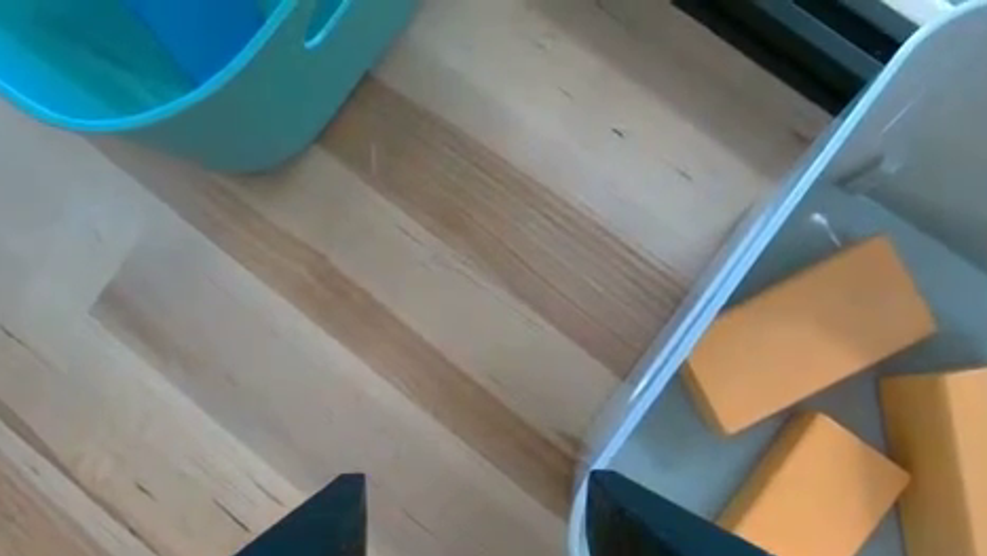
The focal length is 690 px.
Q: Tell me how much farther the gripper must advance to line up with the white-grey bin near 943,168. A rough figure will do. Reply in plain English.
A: The approach-axis offset between the TCP and the white-grey bin near 943,168 is 3 in.
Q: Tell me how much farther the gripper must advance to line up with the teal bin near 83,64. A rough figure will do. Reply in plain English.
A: The approach-axis offset between the TCP and the teal bin near 83,64 is 6 in.
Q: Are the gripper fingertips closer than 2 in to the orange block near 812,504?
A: nope
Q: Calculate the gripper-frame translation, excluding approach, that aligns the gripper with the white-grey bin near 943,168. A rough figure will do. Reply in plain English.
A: The horizontal and vertical correction to target the white-grey bin near 943,168 is 5 in to the right and 2 in up.
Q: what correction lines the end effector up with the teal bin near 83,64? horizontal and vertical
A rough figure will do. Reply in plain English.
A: The alignment correction needed for the teal bin near 83,64 in the tool frame is 5 in to the left and 3 in up.
